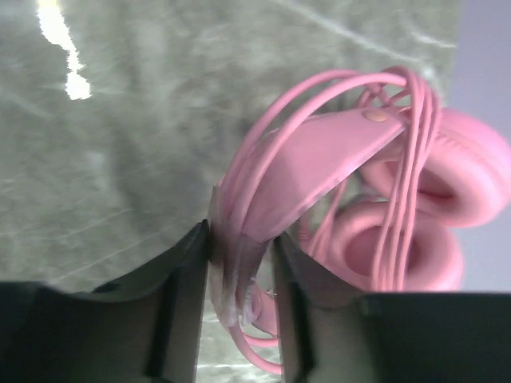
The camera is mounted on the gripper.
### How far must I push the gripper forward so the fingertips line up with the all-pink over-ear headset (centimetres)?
~5.0 centimeters

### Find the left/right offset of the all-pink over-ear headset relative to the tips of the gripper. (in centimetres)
right 11.3 centimeters

